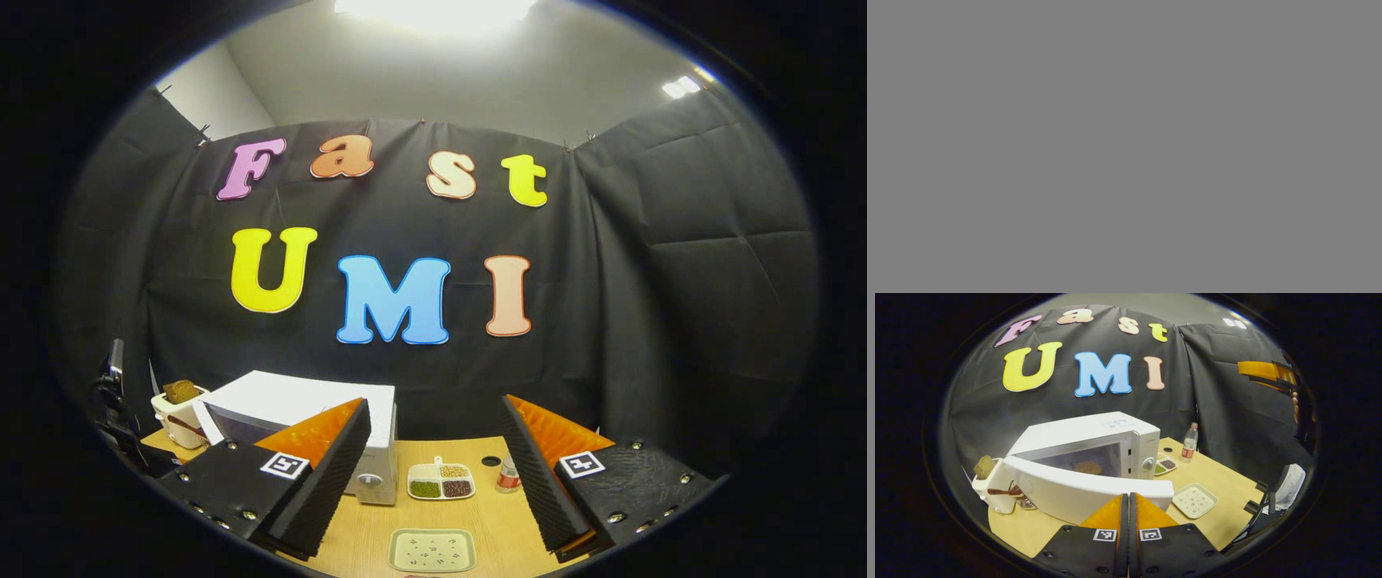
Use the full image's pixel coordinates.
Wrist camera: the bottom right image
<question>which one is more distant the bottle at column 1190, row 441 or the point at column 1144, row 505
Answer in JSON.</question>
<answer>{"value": "bottle at column 1190, row 441"}</answer>
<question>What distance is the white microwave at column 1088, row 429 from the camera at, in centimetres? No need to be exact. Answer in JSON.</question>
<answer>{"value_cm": 35}</answer>
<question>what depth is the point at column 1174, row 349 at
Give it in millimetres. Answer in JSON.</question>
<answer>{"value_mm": 758}</answer>
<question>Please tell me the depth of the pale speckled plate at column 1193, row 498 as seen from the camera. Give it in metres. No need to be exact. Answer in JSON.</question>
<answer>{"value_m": 0.38}</answer>
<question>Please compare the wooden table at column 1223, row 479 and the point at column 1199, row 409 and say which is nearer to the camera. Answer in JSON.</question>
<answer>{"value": "wooden table at column 1223, row 479"}</answer>
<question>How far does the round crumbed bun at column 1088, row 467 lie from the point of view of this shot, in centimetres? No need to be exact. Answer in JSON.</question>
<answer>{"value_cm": 46}</answer>
